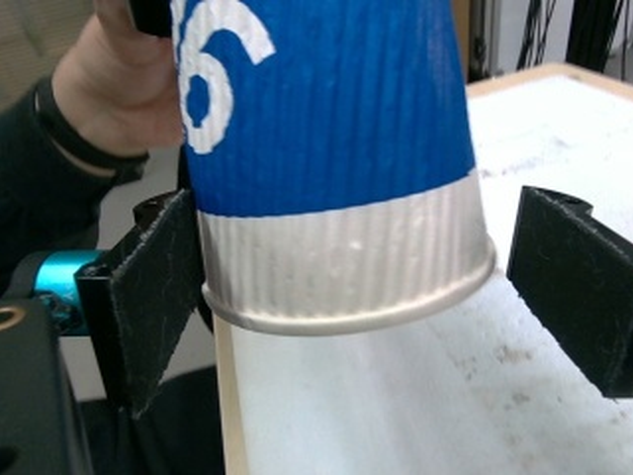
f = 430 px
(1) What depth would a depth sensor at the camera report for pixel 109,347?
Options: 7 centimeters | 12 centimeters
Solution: 7 centimeters
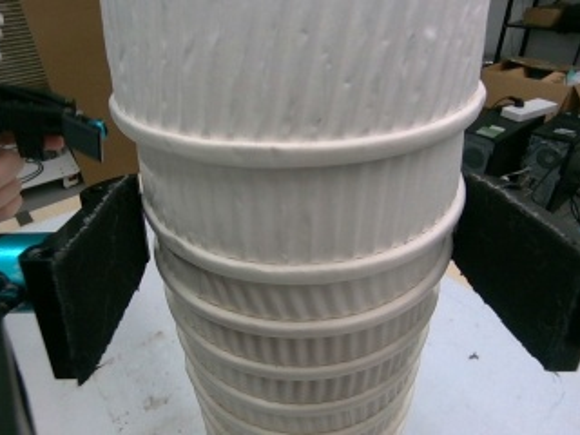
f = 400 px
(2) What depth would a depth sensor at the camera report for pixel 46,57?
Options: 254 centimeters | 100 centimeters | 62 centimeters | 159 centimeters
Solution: 159 centimeters
